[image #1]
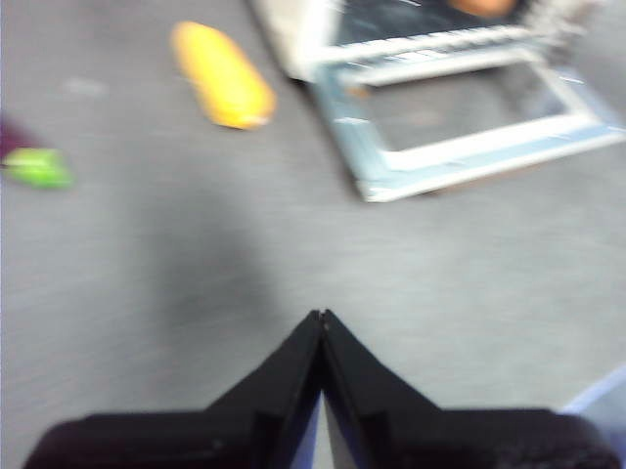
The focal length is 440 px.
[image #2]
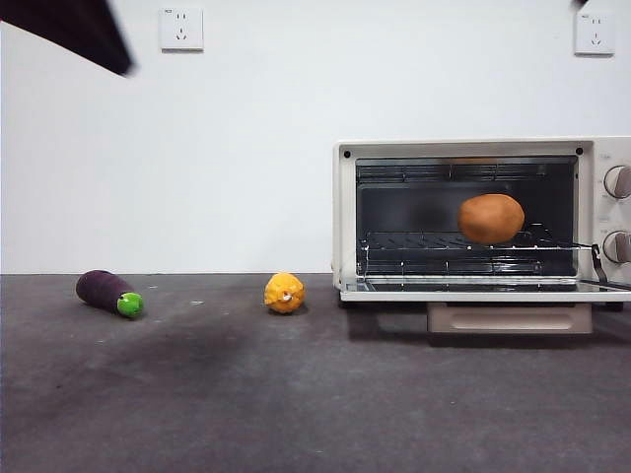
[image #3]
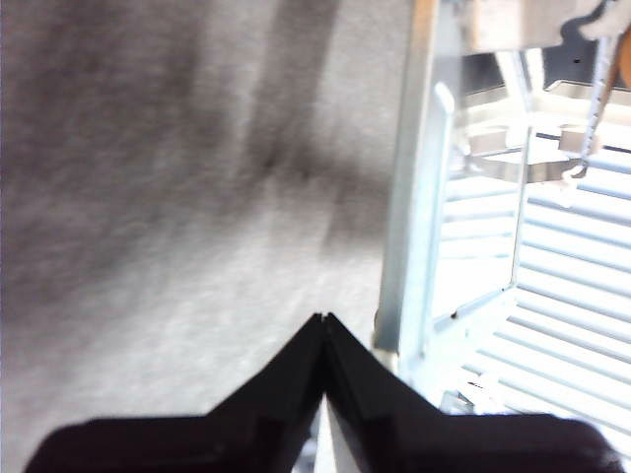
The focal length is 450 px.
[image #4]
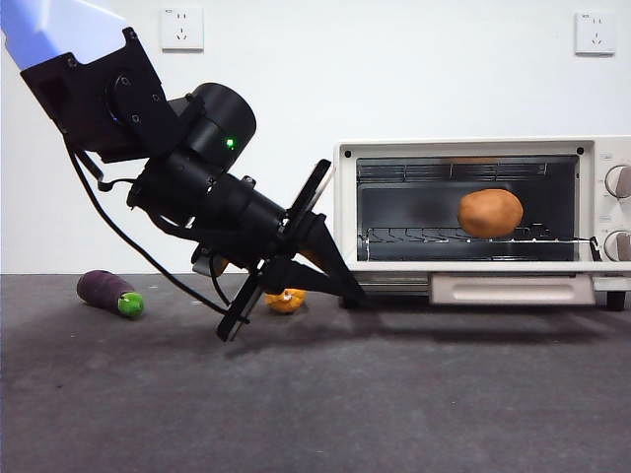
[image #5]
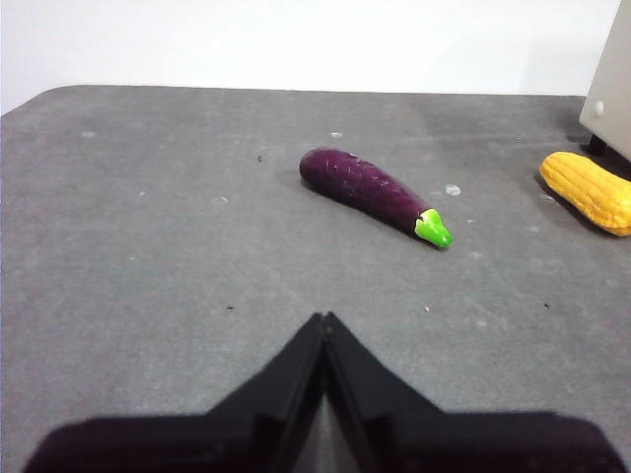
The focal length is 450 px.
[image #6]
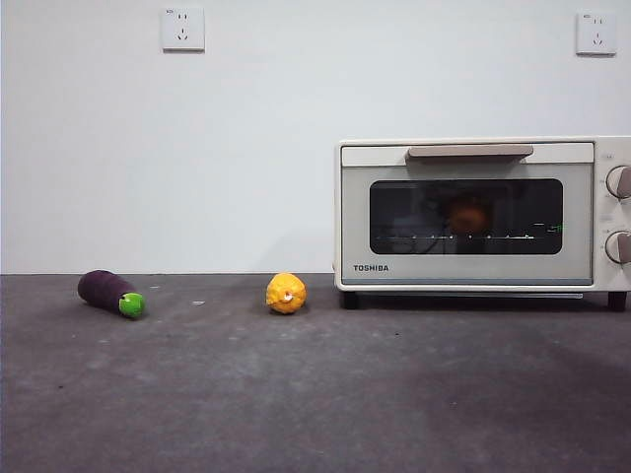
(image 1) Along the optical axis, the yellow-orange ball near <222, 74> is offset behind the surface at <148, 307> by 9 centimeters.
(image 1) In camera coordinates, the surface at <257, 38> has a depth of 50 centimeters.
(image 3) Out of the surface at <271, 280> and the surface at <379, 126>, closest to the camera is the surface at <271, 280>.
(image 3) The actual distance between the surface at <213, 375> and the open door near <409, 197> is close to 10 centimeters.
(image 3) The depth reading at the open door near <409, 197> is 13 centimeters.
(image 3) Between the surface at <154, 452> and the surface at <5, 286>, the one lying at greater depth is the surface at <5, 286>.
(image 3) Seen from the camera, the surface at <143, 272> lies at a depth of 13 centimeters.
